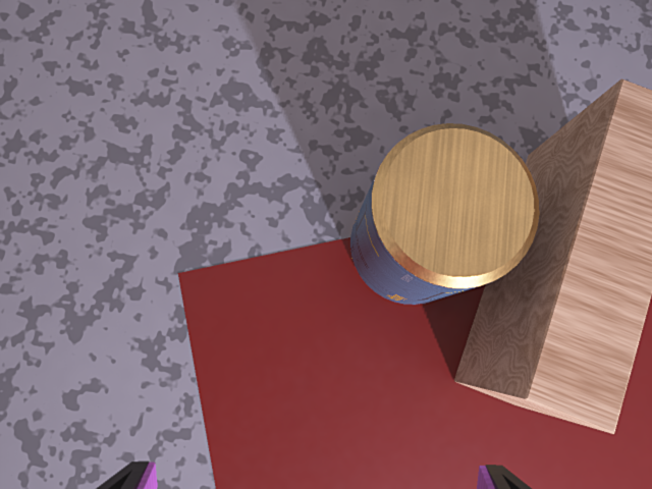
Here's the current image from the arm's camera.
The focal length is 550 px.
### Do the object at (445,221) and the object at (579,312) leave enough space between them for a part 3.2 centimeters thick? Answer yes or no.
no

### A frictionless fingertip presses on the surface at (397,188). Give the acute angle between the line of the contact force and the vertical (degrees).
0 deg

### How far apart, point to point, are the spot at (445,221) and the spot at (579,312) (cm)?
6.8 centimeters

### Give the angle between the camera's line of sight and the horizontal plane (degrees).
80 deg

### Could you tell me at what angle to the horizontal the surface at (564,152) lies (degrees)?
90 deg

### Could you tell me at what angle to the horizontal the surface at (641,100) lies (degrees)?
0 deg

